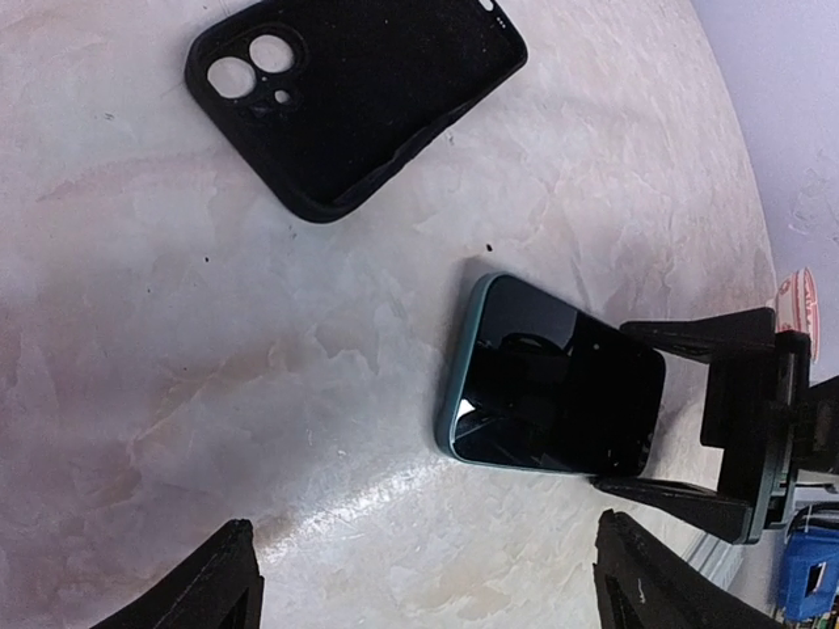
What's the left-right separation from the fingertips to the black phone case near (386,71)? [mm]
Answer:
Left by 14 millimeters
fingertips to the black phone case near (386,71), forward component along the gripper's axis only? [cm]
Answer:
Approximately 11.8 centimeters
